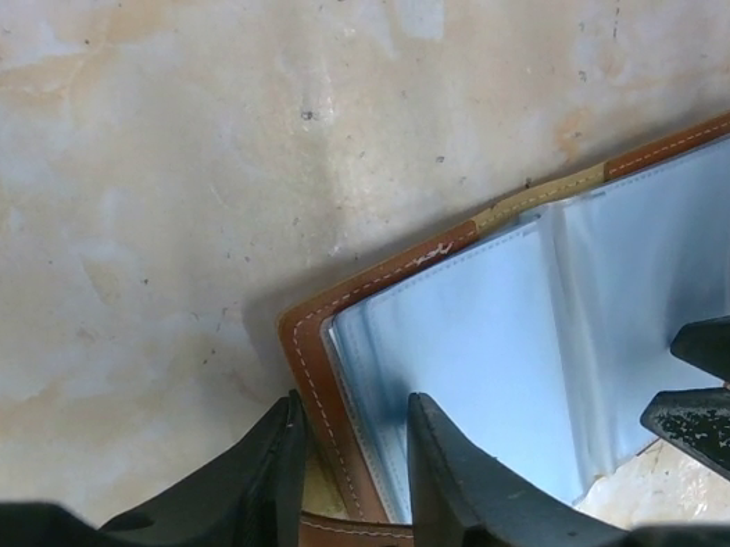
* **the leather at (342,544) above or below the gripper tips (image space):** below
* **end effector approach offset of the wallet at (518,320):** 2.5 cm
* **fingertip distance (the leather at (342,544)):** 3.3 cm
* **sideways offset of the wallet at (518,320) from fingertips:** right 4.4 cm
